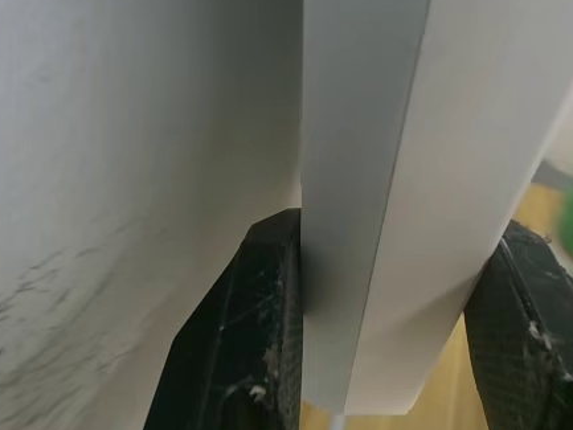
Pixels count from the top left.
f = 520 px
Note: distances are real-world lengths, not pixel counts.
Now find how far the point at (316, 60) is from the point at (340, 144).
0.4 inches

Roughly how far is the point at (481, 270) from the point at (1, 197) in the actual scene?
2.5 inches

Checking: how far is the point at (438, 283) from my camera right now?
3.1 inches

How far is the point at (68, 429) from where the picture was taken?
3.9 inches

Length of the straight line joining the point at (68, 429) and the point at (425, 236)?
2.9 inches

